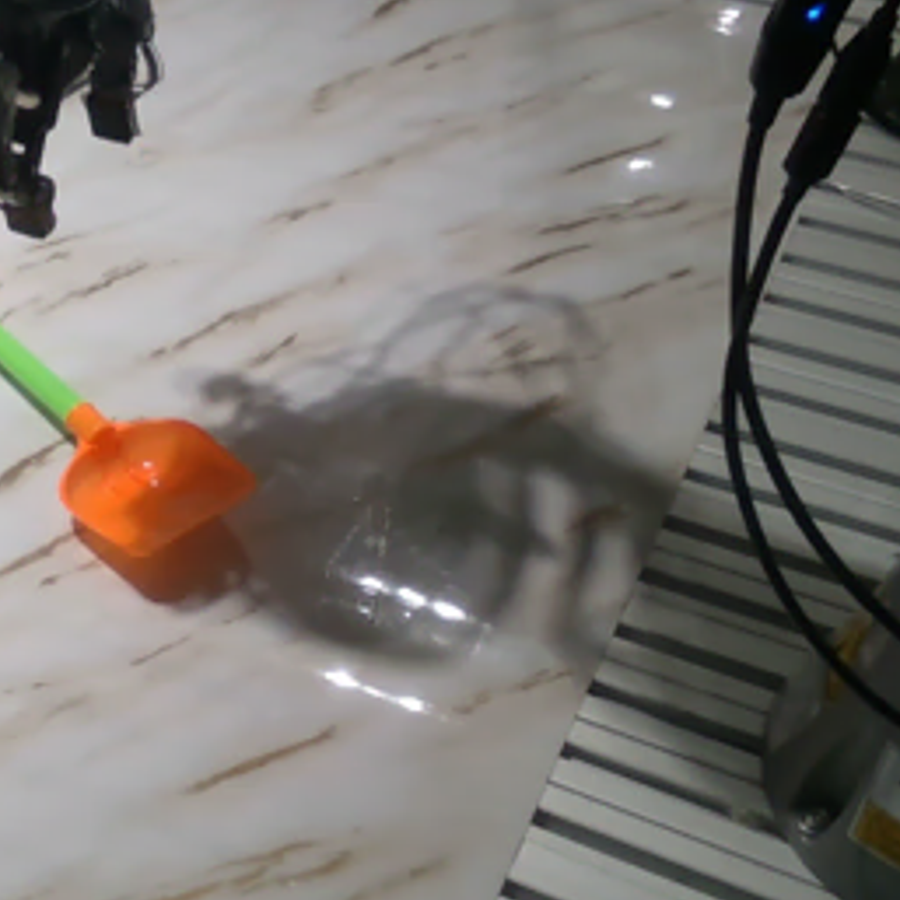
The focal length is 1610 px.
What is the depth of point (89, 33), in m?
0.766
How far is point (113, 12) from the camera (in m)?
0.829
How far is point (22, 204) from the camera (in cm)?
78.2
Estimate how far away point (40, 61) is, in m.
0.748
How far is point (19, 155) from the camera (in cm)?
76.0
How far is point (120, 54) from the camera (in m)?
0.801
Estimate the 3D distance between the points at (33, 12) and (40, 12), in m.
0.003
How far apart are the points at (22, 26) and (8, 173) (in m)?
0.066
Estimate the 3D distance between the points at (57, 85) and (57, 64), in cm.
1.2
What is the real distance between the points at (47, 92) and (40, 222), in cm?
6.8
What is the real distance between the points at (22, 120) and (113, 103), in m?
0.094
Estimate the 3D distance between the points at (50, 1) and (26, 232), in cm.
12.0
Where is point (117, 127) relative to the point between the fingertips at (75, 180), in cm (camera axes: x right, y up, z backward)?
2.0, 3.2, -2.1
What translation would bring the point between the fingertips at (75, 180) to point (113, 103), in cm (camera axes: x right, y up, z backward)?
1.9, 4.2, -0.9
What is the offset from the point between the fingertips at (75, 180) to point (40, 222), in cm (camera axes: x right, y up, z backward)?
-1.2, -2.8, 3.7
